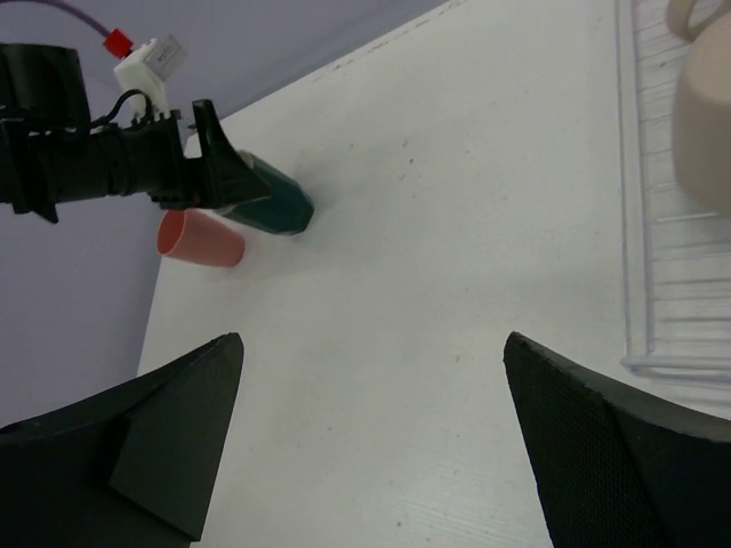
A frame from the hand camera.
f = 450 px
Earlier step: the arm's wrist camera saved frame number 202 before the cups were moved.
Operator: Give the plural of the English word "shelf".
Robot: Shelves
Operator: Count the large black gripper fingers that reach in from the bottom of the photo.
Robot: Two
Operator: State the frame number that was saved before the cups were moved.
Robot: Frame 202
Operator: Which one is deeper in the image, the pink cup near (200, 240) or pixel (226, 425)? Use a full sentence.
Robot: From the camera's viewpoint, the farther of pixel (226, 425) and the pink cup near (200, 240) is the pink cup near (200, 240).
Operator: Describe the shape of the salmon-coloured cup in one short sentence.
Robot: It is a round, slightly tapered cylinder with an open end.
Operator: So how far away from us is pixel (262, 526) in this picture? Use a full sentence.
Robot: The estimated depth of pixel (262, 526) from the camera is 514 mm.
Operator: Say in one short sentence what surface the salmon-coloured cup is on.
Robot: It is on a white tabletop with small specks and marks.
